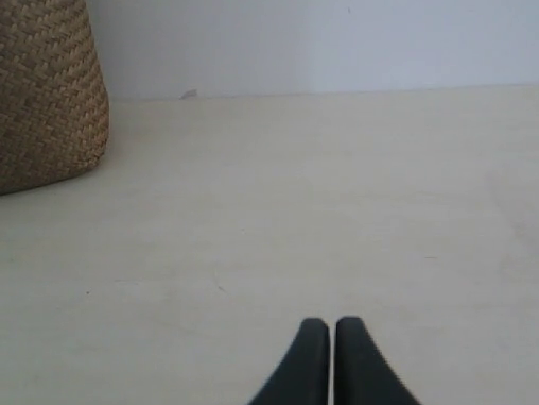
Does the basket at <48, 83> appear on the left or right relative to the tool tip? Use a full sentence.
With the gripper as reference, the basket at <48, 83> sits to the left.

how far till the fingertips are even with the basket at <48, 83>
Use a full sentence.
Along the tool axis, the basket at <48, 83> sits beyond the tool tip by 37.2 cm.

